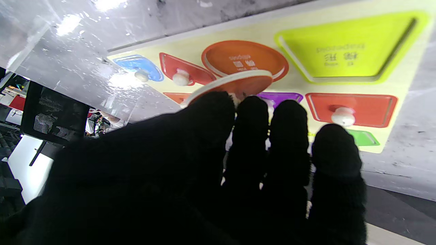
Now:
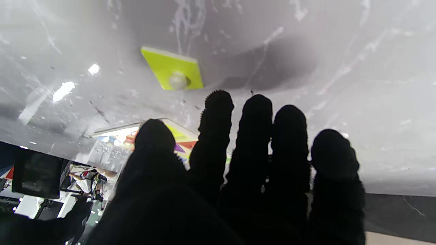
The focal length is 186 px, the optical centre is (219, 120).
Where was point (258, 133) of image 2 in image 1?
moved
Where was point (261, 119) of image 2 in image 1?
moved
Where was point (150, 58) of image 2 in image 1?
out of view
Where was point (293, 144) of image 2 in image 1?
moved
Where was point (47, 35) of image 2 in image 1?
out of view
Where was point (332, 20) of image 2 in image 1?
out of view
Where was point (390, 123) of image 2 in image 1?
out of view
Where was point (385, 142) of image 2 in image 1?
out of view
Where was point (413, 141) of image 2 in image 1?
out of view
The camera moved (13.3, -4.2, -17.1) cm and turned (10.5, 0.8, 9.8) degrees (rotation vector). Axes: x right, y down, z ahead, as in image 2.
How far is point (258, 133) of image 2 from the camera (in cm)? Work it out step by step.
Match in image 1: it moved, so can't triangulate
Depth by eye ≈ 10.7 cm
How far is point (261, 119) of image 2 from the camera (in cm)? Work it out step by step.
Match in image 1: it moved, so can't triangulate
Depth by eye ≈ 10.8 cm
